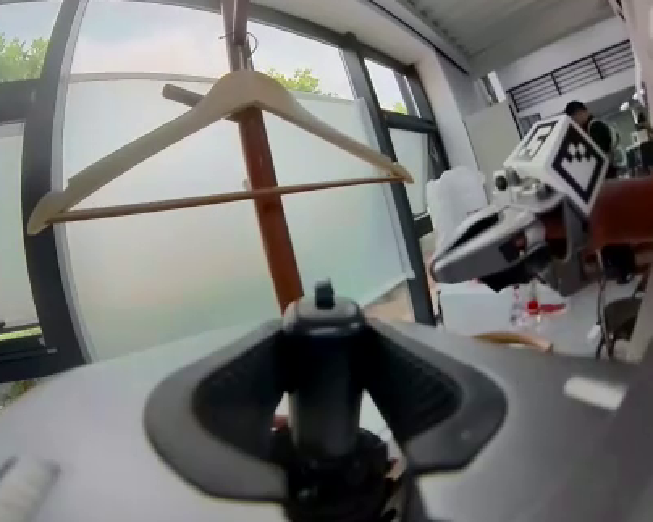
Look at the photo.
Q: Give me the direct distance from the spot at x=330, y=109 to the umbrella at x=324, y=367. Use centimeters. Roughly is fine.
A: 149 cm
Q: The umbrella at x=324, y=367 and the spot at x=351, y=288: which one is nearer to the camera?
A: the umbrella at x=324, y=367
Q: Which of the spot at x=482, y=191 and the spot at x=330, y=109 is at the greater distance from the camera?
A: the spot at x=330, y=109
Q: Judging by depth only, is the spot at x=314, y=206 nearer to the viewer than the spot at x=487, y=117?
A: yes
